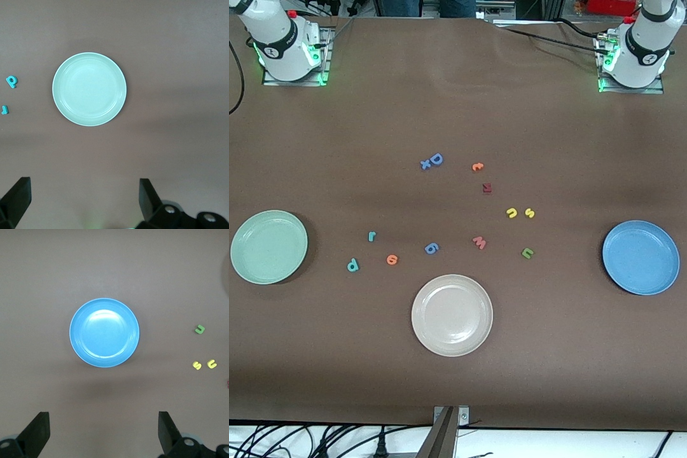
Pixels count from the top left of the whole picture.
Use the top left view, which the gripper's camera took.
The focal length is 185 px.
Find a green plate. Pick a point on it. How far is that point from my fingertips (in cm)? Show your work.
Where the fingertips would meet: at (86, 182), depth ≈ 16.4 cm
Green plate: at (89, 89), depth ≈ 51.3 cm
Forward = object depth - fingertip depth = 51.3 - 16.4 = 34.9 cm
Right of the fingertips ≈ -1.7 cm
Down from the fingertips ≈ -13.1 cm
Straight-line distance = √(forward² + right² + down²) = √(34.9² + (-1.7)² + (-13.1)²) = 37.3 cm
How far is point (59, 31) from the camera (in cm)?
47.5
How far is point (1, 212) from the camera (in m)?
0.107
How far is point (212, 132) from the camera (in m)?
0.544
